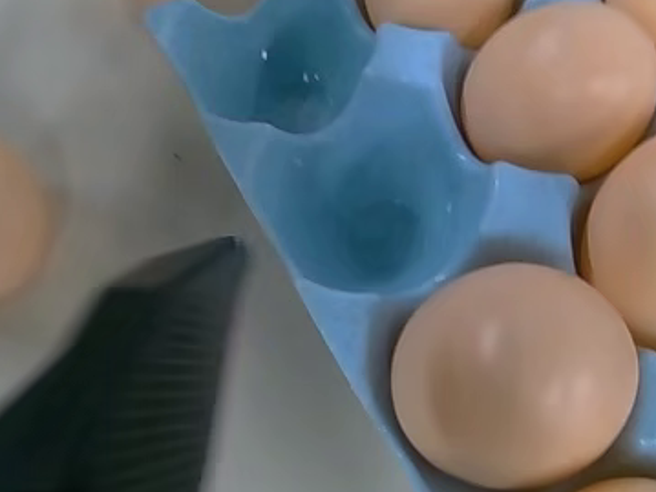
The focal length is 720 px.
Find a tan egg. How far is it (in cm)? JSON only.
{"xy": [516, 372], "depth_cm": 11.9}
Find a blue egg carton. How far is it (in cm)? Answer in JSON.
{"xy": [337, 143], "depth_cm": 16.9}
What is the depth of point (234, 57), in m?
0.184
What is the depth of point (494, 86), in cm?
15.8
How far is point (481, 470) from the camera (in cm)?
12.1
